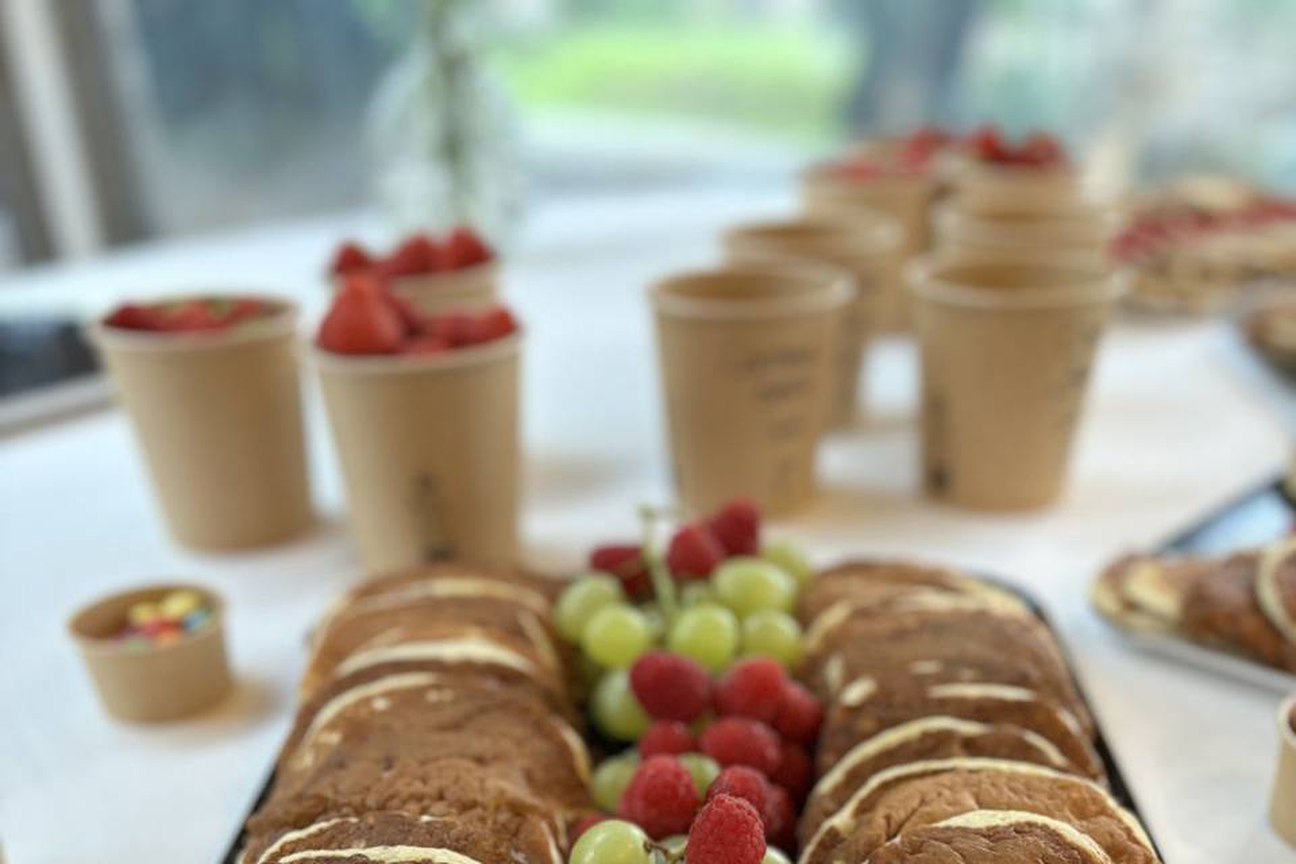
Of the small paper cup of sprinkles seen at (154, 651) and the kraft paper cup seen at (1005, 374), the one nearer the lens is the small paper cup of sprinkles.
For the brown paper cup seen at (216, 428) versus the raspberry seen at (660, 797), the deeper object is the brown paper cup.
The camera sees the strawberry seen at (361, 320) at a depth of 27.3 inches.
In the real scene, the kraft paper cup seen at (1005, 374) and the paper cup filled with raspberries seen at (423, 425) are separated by 9.9 inches, point to point.
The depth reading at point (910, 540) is 29.9 inches.
